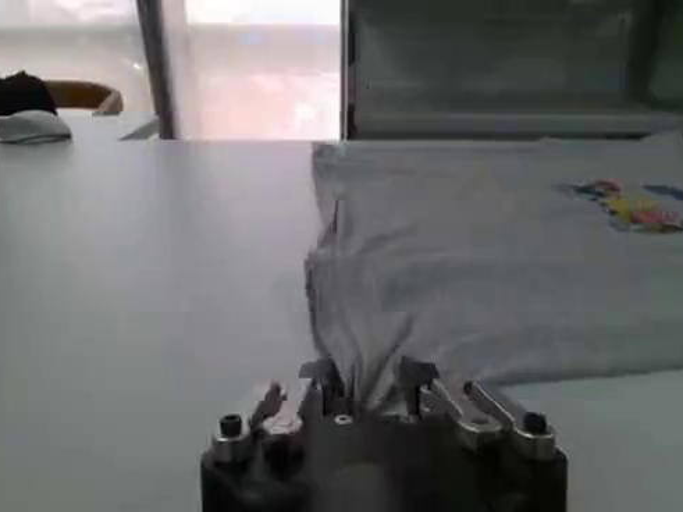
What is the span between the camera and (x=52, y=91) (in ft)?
5.20

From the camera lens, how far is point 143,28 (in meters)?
1.62

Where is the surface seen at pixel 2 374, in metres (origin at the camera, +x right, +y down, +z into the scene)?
(-0.169, 0.059, 0.225)

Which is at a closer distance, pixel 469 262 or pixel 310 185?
pixel 469 262

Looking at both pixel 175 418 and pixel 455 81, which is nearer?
pixel 175 418

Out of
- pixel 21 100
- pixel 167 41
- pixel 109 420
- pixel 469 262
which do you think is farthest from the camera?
pixel 167 41

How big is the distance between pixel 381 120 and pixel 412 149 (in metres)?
0.57

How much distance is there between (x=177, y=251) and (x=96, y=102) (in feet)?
4.92

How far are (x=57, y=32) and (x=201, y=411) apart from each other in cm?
194.4

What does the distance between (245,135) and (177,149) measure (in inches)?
47.46

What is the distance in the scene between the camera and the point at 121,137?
695mm

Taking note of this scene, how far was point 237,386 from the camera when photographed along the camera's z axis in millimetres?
220

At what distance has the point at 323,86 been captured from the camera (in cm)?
167.7

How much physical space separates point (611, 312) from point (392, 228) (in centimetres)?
17.1

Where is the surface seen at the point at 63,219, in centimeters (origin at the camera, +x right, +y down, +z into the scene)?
(-24.8, -3.3, 40.6)

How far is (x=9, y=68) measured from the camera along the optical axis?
1.70 metres

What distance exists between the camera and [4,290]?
299 mm

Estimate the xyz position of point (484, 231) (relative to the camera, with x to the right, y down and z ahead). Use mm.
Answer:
(118, -20, 380)

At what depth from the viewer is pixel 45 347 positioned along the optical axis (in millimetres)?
246

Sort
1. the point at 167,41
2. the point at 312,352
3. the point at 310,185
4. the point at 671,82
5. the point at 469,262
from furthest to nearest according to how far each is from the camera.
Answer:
the point at 167,41, the point at 671,82, the point at 310,185, the point at 469,262, the point at 312,352

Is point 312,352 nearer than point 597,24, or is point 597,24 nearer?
point 312,352

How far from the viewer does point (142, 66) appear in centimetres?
169.4

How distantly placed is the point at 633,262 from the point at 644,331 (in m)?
0.10
